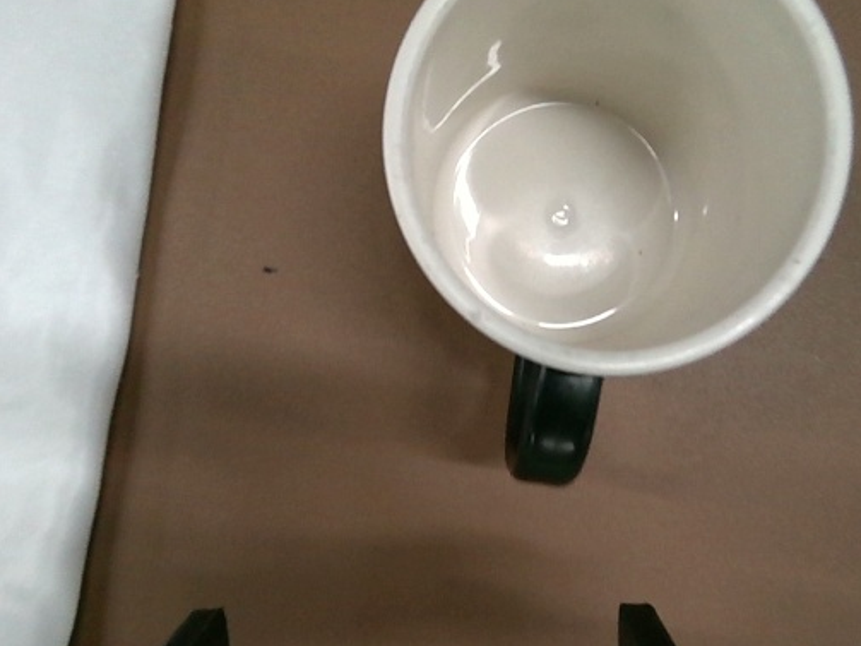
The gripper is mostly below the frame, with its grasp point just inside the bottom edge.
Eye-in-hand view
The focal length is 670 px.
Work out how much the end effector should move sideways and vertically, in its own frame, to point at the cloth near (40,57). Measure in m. The alignment correction needed for the cloth near (40,57) in the end effector's frame is 0.134m to the left and 0.161m up.
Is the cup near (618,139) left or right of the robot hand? Compared with the jaws, the cup near (618,139) is off to the right.
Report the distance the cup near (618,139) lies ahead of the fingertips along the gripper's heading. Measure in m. Moving straight along its axis, the tool tip reaches the level of the cup near (618,139) after 0.063m.
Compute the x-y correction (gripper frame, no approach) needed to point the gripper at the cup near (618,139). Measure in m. In the end effector's frame, pointing the fingers straight at the cup near (618,139) calls for a shift of 0.060m to the right and 0.130m up.
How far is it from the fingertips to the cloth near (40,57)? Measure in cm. Measured at the fingertips, my distance to the cloth near (40,57) is 22.4cm.
